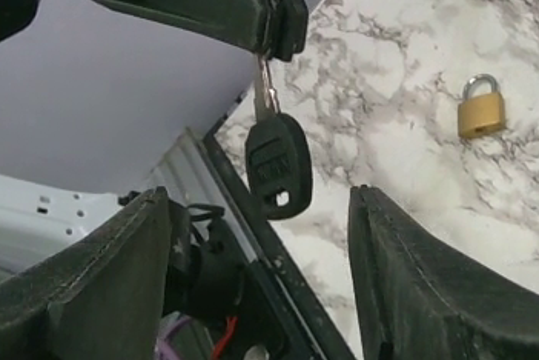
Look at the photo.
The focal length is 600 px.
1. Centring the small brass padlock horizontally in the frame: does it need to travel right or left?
Left
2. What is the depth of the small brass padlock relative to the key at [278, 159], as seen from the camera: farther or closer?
Farther
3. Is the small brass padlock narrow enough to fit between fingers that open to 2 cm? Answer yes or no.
No
